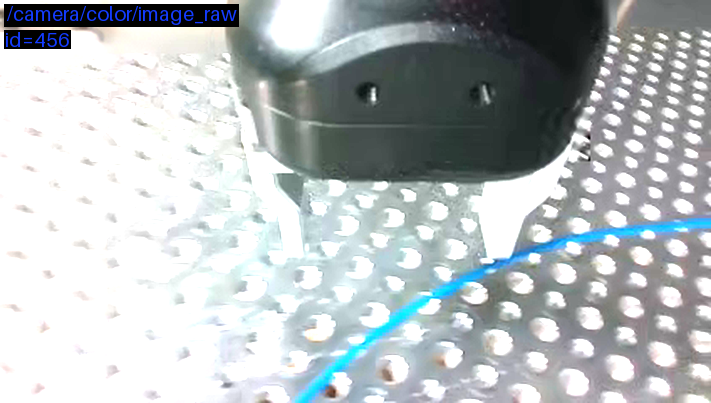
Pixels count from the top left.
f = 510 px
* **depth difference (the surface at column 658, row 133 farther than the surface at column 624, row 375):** 0.090 m
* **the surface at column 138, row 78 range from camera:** 0.235 m
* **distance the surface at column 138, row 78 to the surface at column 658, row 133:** 0.262 m
